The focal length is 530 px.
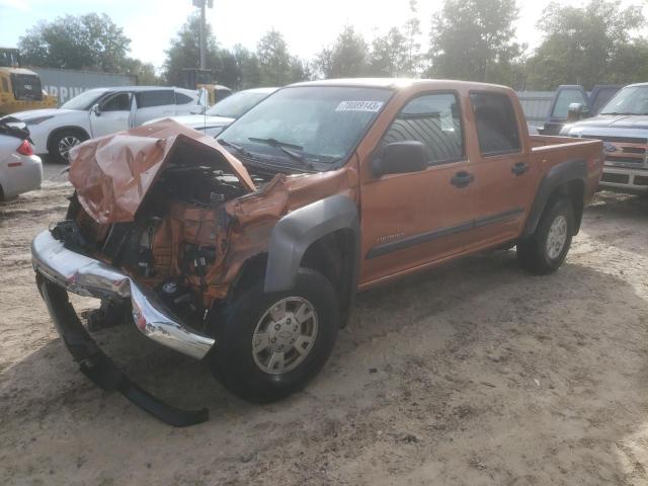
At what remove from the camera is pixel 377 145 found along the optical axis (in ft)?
11.3

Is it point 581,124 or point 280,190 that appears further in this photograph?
point 581,124

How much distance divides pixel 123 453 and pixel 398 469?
133 cm

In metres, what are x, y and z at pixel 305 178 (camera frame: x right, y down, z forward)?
(-0.11, -0.36, 3.02)

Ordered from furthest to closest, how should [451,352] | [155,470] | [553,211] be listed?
1. [553,211]
2. [451,352]
3. [155,470]

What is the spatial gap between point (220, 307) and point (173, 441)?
710 mm

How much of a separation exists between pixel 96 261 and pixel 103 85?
30341 mm

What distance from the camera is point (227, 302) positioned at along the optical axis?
275 cm

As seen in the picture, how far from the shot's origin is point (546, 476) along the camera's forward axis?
255cm

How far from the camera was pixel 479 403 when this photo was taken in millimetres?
3131

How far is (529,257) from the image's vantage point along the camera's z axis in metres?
5.27

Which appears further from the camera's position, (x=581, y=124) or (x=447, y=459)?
(x=581, y=124)

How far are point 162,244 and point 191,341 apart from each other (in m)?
0.72

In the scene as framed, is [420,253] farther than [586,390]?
Yes

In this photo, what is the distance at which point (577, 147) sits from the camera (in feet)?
17.4

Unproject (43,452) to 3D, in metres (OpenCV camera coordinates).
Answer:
(-1.36, 1.01, 2.58)

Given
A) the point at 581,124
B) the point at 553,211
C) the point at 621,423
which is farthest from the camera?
the point at 581,124

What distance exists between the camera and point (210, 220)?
2.84m

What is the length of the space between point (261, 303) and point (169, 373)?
968 millimetres

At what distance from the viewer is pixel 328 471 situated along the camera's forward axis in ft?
8.27

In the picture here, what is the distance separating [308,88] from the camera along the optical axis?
4230 millimetres

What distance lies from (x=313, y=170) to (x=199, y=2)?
2030 cm

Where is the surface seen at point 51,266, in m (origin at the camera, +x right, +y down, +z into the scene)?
(-1.45, 0.13, 2.84)
